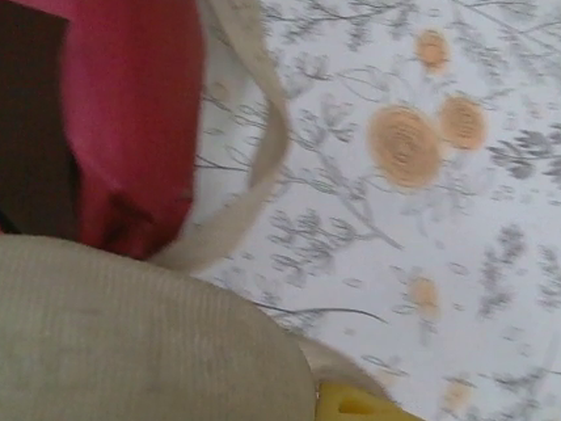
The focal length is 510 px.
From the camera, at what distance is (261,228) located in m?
0.195

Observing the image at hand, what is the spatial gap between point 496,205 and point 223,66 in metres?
0.150

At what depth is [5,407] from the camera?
0.154 ft

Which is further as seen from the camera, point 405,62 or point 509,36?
point 509,36

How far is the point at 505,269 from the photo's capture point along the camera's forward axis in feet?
0.808

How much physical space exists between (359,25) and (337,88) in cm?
3.5

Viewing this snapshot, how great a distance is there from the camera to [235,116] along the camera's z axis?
19.8 centimetres

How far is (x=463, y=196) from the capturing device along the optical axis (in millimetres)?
242

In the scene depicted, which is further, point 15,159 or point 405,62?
point 405,62

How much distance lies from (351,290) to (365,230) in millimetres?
26

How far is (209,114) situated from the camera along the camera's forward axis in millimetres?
194

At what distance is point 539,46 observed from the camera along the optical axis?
11.31 inches

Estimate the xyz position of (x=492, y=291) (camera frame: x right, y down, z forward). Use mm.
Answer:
(102, 39, 240)

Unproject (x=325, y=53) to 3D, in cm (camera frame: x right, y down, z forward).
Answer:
(2.0, -6.8, 22.2)

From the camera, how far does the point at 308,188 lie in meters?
0.207

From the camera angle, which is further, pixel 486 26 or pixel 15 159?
pixel 486 26

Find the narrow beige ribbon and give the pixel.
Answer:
(75,349)

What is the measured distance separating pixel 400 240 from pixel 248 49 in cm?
10.2
